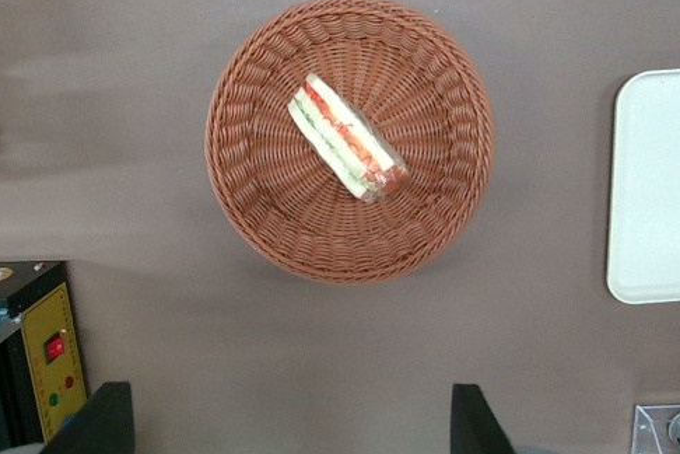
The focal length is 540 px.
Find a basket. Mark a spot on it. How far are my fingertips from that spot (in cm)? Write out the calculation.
Where the fingertips would meet: at (296, 391), depth ≈ 16.3 cm
Basket: at (386, 59), depth ≈ 56.8 cm
Ahead = object depth - fingertip depth = 56.8 - 16.3 = 40.5 cm
Right of the fingertips ≈ 6.5 cm
Down from the fingertips ≈ -21.8 cm
Total distance = √(ahead² + right² + down²) = √(40.5² + 6.5² + (-21.8)²) = 46.5 cm
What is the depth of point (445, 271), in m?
0.642
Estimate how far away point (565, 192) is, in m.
0.613
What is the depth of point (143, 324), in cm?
67.2
